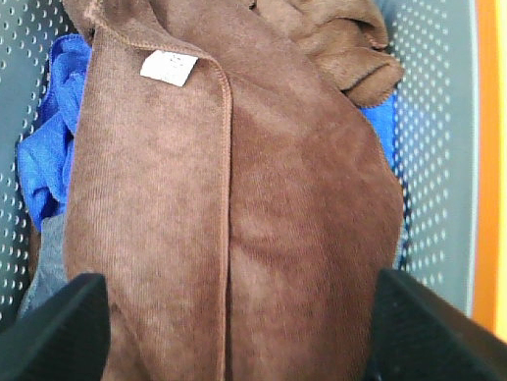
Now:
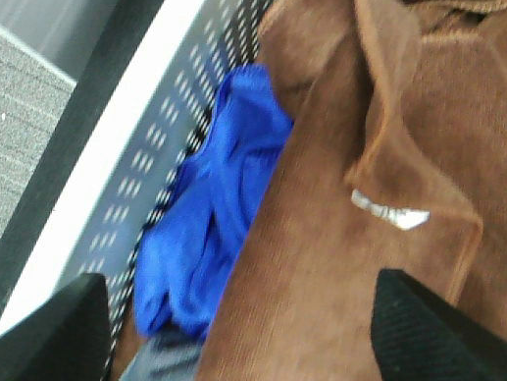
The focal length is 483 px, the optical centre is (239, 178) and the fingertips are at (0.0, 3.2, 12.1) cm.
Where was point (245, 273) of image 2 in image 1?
[81, 132]
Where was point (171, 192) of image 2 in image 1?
[36, 126]
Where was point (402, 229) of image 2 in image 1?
[184, 90]
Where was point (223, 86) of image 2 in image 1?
[53, 48]
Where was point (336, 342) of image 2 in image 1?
[157, 165]
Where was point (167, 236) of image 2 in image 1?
[34, 143]
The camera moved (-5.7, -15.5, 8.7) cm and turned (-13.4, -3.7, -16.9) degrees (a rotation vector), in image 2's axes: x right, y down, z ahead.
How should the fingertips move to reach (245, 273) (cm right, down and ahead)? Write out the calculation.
Same point in image 1: (81, 132)
Lens distortion: small
Corrected for the turn = (81, 132) rotated by (13.4, 3.7, 16.9) degrees = (144, -26)
Parallax in y = -26 − 273 = -299 px
Pixels from centre = -26 − 178 = -204 px
Depth = (focal length × move down − pixels from centre × move ahead) ÷ parallax = (483 × (-15.5) − (-204) × 8.7) ÷ (-299) = (-7486.5 − (-1774.8)) ÷ (-299) = -5711.7 ÷ (-299) = 19.1 cm
Right of the camera = (x − centre x) × depth ÷ focal length = (245 − 239) × 19.1 ÷ 483 = 0.2 cm
Down from the camera = (y − centre y) × depth ÷ focal length = (273 − 178) × 19.1 ÷ 483 = 3.8 cm
From the fingertips = (right, down, depth) − fingertips = (0.2, 3.8, 19.1) − (0.0, 3.2, 12.1) = (0.2, 0.6, 7.0) cm
Is that point where the fingertips would close? no
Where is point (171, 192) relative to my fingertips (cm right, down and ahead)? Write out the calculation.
Same point in image 1: (36, 126)
Lens distortion: small
Corrected for the turn = (36, 126) rotated by (13.4, 3.7, 16.9) degrees = (101, -45)
Parallax in y = -45 − 192 = -237 px
Pixels from centre = -45 − 178 = -223 px
Depth = (focal length × move down − pixels from centre × move ahead) ÷ parallax = (483 × (-15.5) − (-223) × 8.7) ÷ (-237) = (-7486.5 − (-1940.1)) ÷ (-237) = -5546.4 ÷ (-237) = 23.4 cm
Right of the camera = (x − centre x) × depth ÷ focal length = (171 − 239) × 23.4 ÷ 483 = -3.3 cm
Down from the camera = (y − centre y) × depth ÷ focal length = (192 − 178) × 23.4 ÷ 483 = 0.7 cm
From the fingertips = (right, down, depth) − fingertips = (-3.3, 0.7, 23.4) − (0.0, 3.2, 12.1) = (-3.3, -2.5, 11.3) cm
Is that point where the fingertips would close? no
